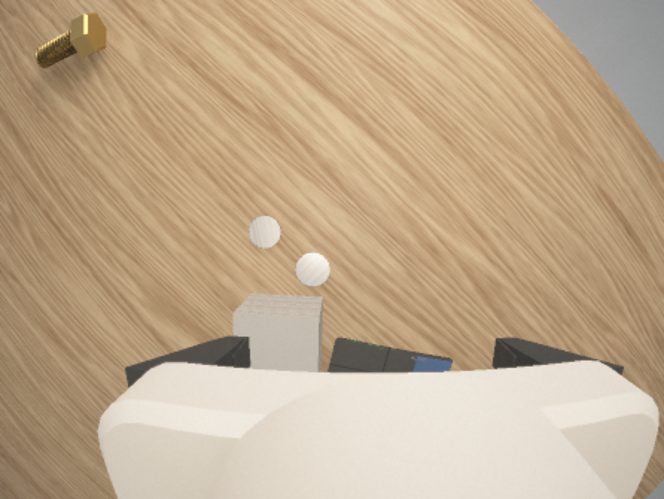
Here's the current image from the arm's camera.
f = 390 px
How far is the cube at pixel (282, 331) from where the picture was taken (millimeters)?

~216 millimeters

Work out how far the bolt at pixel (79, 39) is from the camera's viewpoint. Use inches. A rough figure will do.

~8 inches

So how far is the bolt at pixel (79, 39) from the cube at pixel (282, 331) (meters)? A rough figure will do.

~0.25 meters

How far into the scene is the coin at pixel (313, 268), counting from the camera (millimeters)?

~258 millimeters

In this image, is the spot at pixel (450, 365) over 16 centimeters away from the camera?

yes

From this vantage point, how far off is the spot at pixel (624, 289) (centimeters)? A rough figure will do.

~26 centimeters

